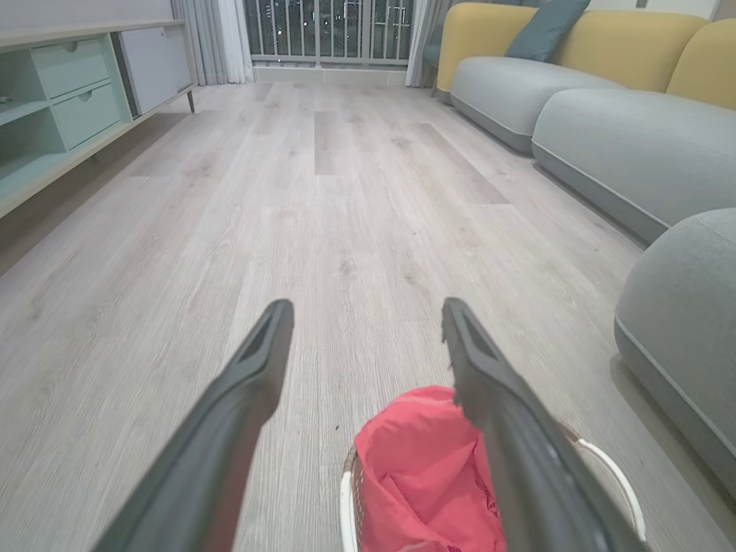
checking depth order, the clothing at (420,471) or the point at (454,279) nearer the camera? clothing at (420,471)
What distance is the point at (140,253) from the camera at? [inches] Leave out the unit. 41.6
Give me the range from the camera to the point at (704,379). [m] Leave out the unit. 0.525
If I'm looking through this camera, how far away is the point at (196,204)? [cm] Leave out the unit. 132.3
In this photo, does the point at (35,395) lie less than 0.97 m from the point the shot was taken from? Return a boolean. True
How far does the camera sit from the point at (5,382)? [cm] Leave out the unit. 69.2
